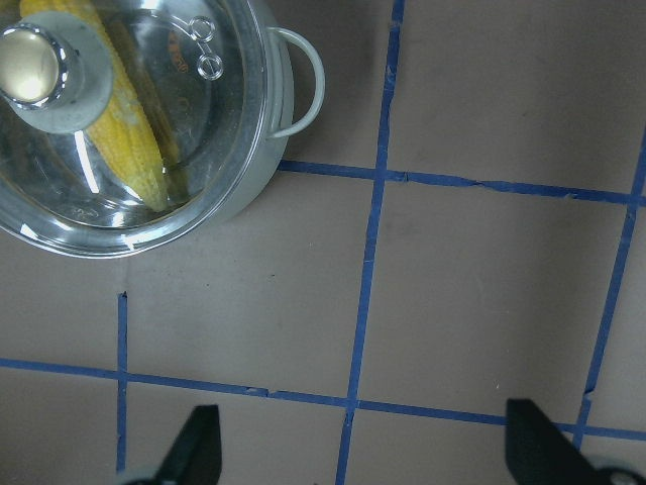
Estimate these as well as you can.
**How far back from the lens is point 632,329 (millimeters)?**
Along the camera's viewing axis, point 632,329 is 456 mm out.

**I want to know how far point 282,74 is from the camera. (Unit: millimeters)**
The camera's distance to point 282,74 comes out to 325 mm.

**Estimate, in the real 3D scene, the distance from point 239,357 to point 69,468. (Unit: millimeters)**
The Euclidean distance from point 239,357 to point 69,468 measures 244 mm.

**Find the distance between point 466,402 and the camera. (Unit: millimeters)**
Point 466,402 sits 481 mm from the camera.

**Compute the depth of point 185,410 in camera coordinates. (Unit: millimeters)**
From the look of it, point 185,410 is 501 mm from the camera.

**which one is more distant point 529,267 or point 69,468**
Of point 529,267 and point 69,468, the more distant from the viewpoint is point 69,468.

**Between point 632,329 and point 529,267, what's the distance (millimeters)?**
Straight-line distance, point 632,329 to point 529,267: 121 mm.

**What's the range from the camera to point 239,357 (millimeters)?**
The camera is separated from point 239,357 by 485 mm.

